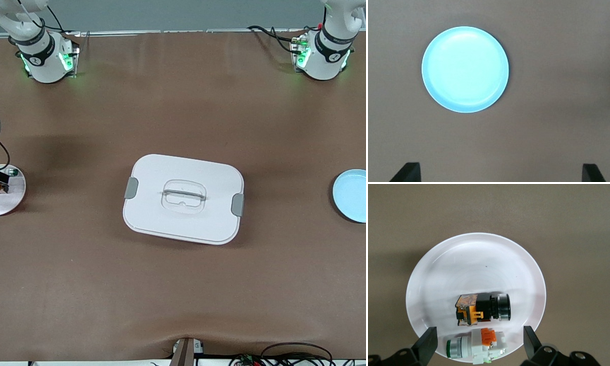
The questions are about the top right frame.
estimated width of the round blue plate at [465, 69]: 18.9 cm
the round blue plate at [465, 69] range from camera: 59.9 cm
